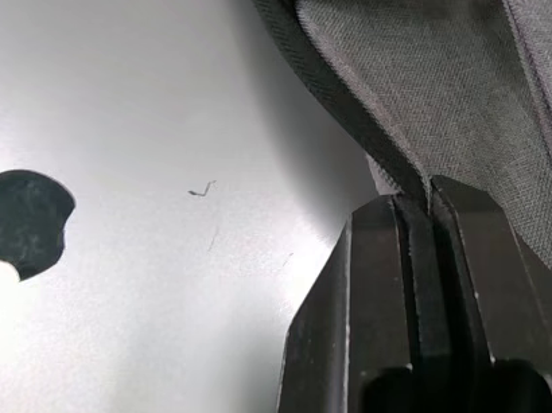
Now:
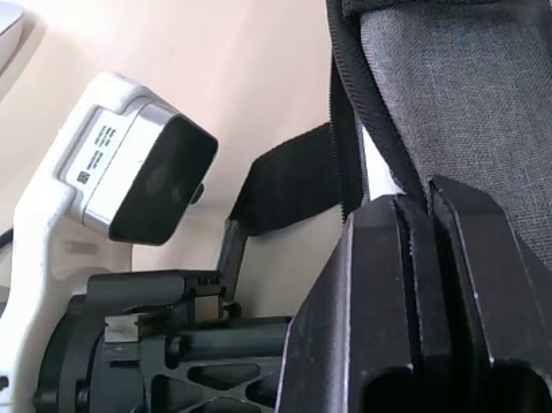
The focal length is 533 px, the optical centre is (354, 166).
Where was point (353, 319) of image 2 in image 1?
on the gripper
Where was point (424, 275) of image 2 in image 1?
on the gripper
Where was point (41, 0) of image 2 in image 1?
out of view
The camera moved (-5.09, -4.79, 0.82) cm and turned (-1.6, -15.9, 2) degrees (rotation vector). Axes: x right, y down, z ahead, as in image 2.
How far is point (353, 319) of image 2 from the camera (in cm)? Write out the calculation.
Same point in image 1: it moves with the camera, so can't triangulate
Depth ~ 6.1 cm
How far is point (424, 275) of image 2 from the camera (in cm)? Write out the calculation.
Same point in image 1: it moves with the camera, so can't triangulate
Depth ~ 7.0 cm
